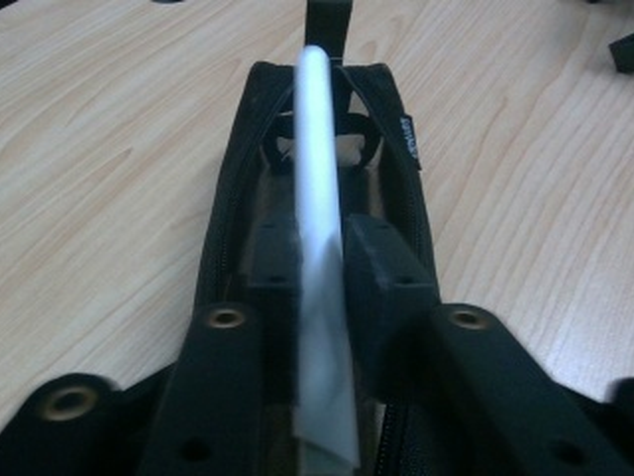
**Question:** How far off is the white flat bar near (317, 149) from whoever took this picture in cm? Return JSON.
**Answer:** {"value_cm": 13.8}

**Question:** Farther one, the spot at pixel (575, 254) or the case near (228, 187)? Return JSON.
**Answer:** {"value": "spot at pixel (575, 254)"}

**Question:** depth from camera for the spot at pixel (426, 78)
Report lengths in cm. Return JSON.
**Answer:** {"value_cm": 27.9}

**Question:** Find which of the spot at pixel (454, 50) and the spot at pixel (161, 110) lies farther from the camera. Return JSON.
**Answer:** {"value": "spot at pixel (454, 50)"}

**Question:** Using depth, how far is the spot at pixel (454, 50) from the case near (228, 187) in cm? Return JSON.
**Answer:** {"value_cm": 22.6}

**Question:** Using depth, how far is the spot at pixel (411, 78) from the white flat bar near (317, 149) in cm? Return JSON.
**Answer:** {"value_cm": 16.9}

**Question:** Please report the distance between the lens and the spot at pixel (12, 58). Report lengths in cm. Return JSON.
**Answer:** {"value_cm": 27.5}

